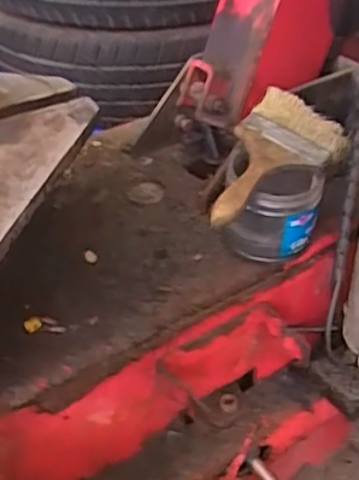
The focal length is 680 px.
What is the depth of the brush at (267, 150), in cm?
69.9
